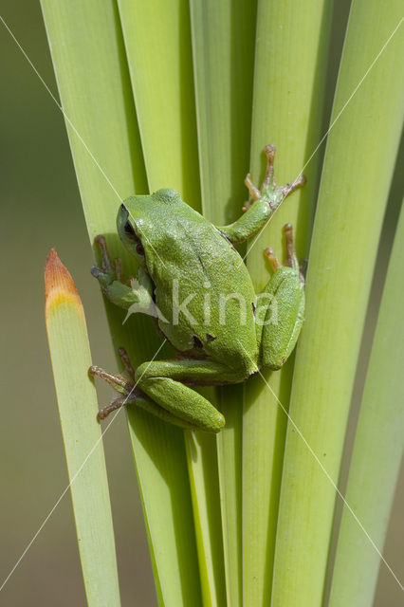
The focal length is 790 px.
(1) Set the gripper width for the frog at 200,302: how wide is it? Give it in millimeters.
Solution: The frog at 200,302: about 43 mm.
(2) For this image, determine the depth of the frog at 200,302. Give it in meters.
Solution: 0.159 m, roughly.
